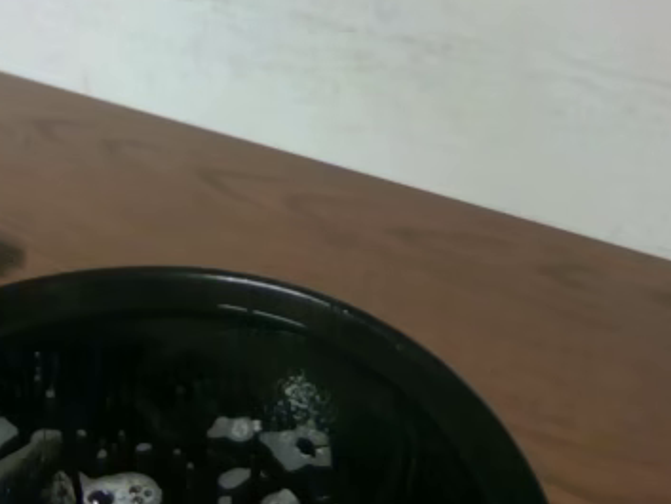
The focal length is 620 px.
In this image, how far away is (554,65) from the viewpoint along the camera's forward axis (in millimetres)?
537

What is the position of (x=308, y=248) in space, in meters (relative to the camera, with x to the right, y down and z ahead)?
(-0.020, -0.003, 0.492)

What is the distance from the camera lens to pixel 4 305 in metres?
0.360

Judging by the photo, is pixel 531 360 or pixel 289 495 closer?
pixel 289 495

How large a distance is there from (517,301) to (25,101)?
1.824ft

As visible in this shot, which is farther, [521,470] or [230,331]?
[230,331]

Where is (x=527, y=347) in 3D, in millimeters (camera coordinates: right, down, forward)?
(134, 66, 423)

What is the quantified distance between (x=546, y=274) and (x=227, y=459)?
1.071 ft

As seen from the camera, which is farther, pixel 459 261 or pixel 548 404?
pixel 459 261

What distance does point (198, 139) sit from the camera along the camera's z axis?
65.6cm

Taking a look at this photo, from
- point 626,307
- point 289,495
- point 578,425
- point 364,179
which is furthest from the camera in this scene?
point 364,179

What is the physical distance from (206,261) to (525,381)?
238 millimetres

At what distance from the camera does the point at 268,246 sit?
486 mm

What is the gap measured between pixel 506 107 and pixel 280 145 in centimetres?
23.7

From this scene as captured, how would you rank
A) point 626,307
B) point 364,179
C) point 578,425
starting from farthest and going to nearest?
1. point 364,179
2. point 626,307
3. point 578,425

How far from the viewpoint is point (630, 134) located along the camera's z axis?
21.60 inches

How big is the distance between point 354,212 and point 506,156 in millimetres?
159

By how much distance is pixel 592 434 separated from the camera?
35.8cm

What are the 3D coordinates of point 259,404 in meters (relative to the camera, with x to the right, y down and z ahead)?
(-0.040, 0.081, 0.329)

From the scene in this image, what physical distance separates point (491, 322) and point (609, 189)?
0.231 metres

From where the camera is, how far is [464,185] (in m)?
0.612

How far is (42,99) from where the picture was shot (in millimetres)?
690

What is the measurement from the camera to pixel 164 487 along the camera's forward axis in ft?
0.911
